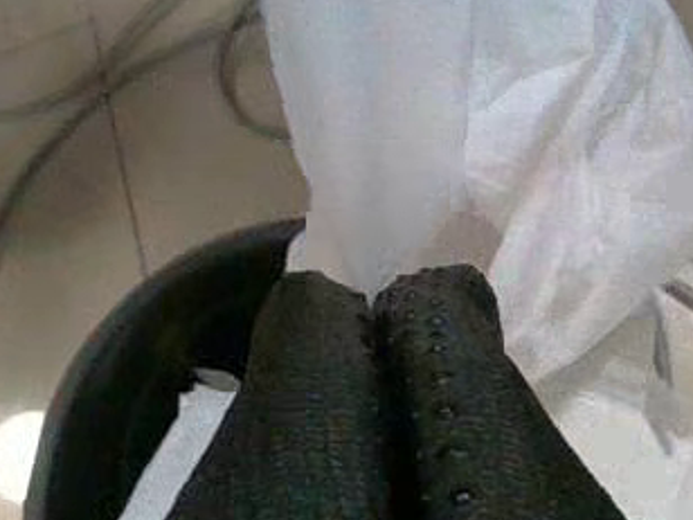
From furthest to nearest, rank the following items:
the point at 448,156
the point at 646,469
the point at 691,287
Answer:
the point at 691,287 → the point at 646,469 → the point at 448,156

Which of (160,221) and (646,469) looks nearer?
(646,469)

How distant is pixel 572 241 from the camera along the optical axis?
12.5 cm

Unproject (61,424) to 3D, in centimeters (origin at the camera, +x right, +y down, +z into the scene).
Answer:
(-12.1, 6.9, 38.1)

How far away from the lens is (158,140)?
0.711 meters

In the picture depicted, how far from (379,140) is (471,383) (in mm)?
47

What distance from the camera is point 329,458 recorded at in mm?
62

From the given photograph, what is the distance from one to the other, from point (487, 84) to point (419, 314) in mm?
51

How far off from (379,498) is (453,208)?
0.061m

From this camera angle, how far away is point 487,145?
0.121 m

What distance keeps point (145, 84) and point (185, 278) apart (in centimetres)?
38.1

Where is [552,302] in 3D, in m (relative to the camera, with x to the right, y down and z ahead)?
(0.028, 0.006, 0.125)

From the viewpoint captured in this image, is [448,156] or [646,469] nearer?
[448,156]

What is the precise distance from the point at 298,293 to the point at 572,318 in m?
0.052

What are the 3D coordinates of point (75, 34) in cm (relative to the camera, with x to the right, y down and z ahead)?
(-23.0, -19.1, 75.4)

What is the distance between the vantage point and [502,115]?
0.122 meters

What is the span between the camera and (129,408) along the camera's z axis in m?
0.423

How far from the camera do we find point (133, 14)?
751mm

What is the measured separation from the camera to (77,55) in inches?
29.44

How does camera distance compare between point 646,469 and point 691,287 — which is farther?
point 691,287

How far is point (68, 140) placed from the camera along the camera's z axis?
72.5 centimetres

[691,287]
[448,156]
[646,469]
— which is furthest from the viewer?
[691,287]

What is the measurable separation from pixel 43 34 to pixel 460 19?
72.2 cm
